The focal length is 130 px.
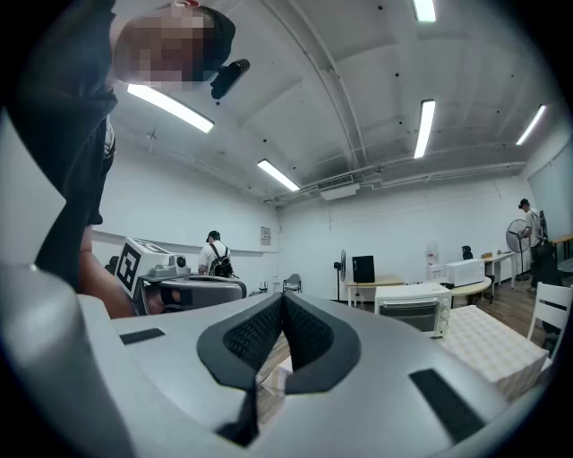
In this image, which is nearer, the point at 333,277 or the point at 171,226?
the point at 171,226

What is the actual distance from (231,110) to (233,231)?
2.546 metres

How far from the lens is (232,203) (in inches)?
129.57

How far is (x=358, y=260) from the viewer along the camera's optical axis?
2255 mm

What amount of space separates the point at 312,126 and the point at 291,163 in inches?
40.53

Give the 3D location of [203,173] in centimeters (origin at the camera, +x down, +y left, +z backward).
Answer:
(-126.8, 193.3, -272.5)

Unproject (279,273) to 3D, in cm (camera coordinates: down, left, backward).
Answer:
(149.8, 24.5, -431.5)

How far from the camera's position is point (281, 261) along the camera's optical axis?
436.7 cm

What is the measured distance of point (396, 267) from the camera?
2.625m

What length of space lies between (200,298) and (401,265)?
3763mm

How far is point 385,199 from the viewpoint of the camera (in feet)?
9.807

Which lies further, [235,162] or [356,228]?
[356,228]

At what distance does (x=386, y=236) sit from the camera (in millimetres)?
2879

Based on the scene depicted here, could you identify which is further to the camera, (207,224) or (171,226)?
(207,224)

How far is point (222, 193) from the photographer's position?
309.1cm

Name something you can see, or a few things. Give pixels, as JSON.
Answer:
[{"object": "white toaster oven", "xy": [414, 308]}, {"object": "checked cloth", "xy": [491, 344]}]

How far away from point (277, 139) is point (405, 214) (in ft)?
10.917

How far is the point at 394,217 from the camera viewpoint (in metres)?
2.813
